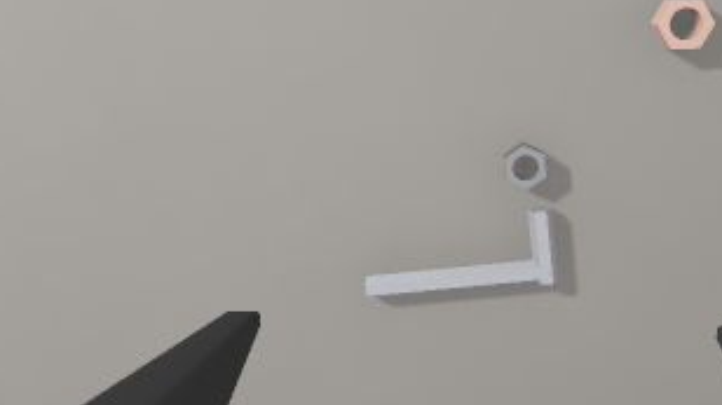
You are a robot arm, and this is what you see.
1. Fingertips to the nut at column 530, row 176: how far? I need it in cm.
14.2
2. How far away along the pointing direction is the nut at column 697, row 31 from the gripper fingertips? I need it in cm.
13.9
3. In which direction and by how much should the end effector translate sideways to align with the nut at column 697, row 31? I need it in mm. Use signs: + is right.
+90
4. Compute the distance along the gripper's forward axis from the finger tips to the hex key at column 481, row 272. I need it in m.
0.136
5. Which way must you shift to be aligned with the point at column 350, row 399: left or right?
left
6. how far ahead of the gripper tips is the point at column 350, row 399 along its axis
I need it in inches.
5.6
